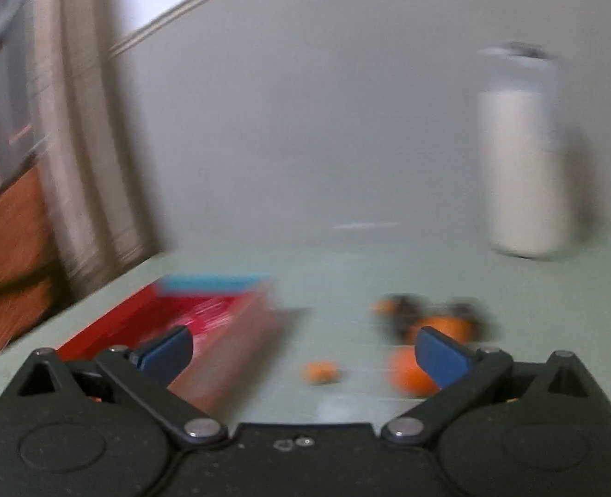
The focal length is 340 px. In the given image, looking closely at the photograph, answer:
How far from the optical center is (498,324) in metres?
0.284

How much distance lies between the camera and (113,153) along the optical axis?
27.83 inches

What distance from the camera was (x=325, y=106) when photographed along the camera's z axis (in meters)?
0.540

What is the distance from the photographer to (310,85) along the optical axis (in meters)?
0.536

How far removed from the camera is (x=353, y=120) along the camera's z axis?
530mm

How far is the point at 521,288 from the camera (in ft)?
1.065

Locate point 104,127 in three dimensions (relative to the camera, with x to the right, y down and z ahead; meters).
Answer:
(-0.477, -0.286, 0.683)

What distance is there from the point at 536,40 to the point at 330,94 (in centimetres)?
35.4

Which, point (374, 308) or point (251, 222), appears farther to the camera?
point (251, 222)

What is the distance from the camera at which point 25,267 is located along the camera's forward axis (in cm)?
87.9

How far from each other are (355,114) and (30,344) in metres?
0.661

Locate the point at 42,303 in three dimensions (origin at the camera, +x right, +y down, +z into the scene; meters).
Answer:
(-0.804, 0.170, 0.820)

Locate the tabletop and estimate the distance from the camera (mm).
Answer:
(342, 266), 498 mm

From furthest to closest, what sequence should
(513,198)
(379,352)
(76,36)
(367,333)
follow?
(76,36)
(513,198)
(367,333)
(379,352)

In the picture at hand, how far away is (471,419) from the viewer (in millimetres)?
55

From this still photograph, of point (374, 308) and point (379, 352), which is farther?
point (374, 308)

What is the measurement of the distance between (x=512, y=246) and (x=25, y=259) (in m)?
1.304

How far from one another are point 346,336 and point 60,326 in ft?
1.594
